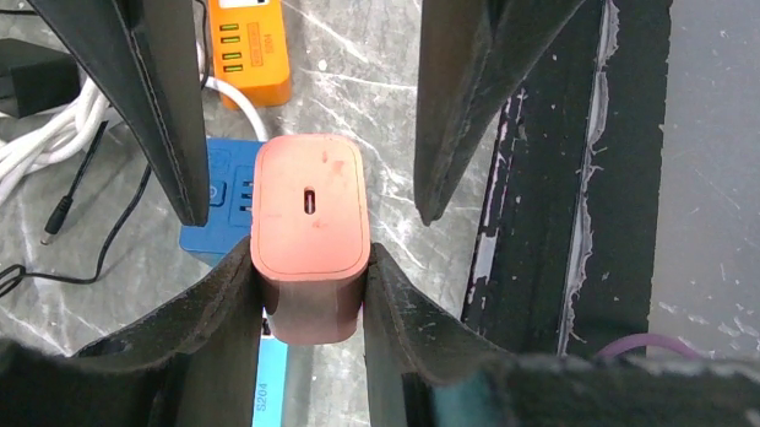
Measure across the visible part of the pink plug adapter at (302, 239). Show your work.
Actual span ≈ 2.7 cm
Opposite edges: (251, 239), (369, 239)
Apparent span = 369 - 251 = 118 px
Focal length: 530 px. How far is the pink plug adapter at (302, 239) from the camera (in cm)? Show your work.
Distance = focal length · actual span / apparent span = 530 · 2.7 / 118 = 12.1 cm
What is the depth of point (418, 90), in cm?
14.2
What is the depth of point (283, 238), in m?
0.122
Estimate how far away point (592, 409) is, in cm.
3.2
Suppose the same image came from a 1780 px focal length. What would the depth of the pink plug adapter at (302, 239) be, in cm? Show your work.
Distance = focal length · actual span / apparent span = 1780 · 2.7 / 118 = 40.7 cm
